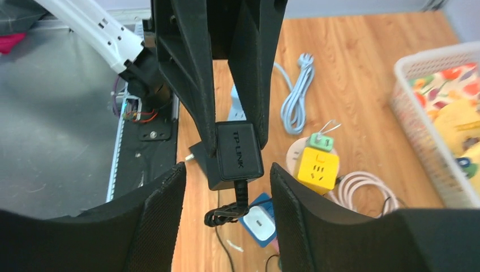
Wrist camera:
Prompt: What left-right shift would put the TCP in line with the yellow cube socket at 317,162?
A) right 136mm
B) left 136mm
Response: A

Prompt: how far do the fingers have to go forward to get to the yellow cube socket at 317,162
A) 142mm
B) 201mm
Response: A

